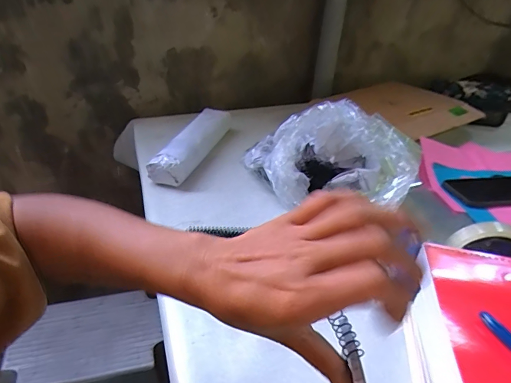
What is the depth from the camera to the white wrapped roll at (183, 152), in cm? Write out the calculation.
Edges: (227, 111), (155, 183)
Actual size across the line of sight: about 23.3 cm
Size in pixels = sqrt((227 - 155)^2 + (183 - 111)^2) = 102 px
Focal length: about 360 px
Depth = focal length * actual size / size in pixels = 360 * 23.3 / 102 = 82.2 cm
